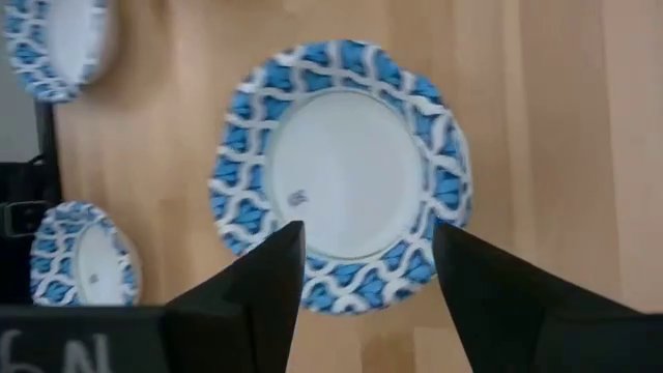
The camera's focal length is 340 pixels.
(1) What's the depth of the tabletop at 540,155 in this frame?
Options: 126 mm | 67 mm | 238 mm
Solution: 238 mm
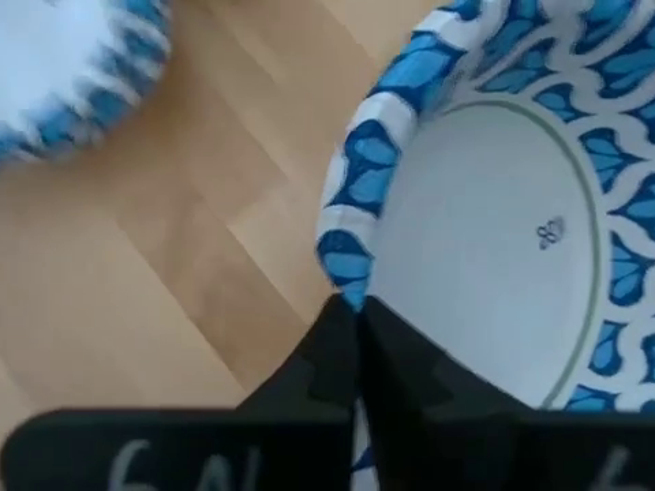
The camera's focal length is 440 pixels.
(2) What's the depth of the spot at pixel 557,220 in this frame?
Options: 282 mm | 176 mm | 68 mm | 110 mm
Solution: 176 mm
